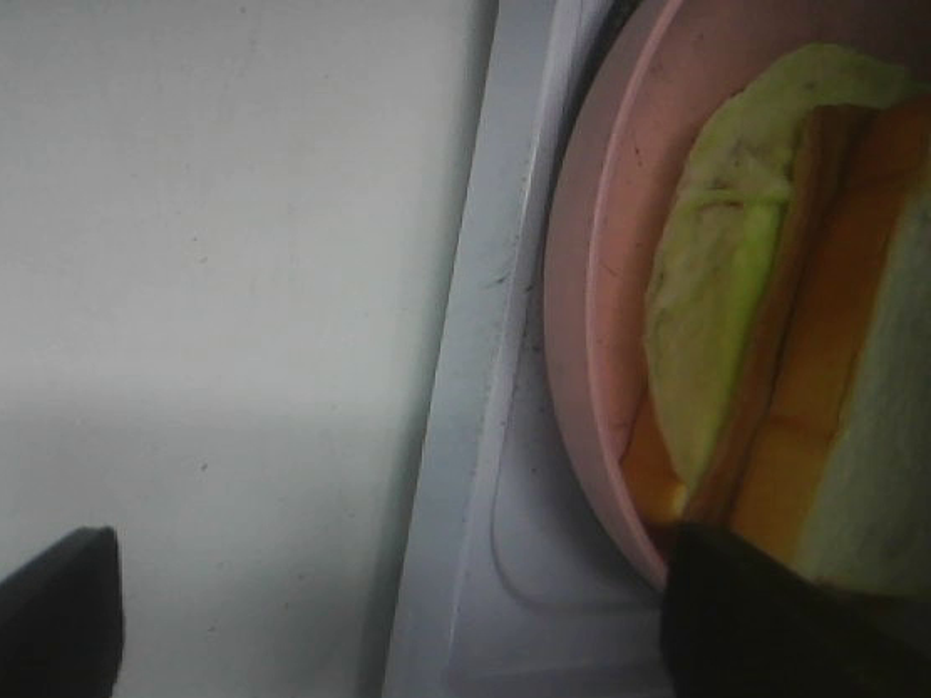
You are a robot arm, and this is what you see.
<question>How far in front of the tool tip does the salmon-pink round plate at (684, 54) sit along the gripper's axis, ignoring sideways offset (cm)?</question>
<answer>Approx. 15 centimeters.</answer>
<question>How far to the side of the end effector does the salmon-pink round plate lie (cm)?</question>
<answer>8 centimeters to the right.</answer>
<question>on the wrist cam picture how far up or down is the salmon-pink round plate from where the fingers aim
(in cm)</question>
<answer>7 centimeters up.</answer>
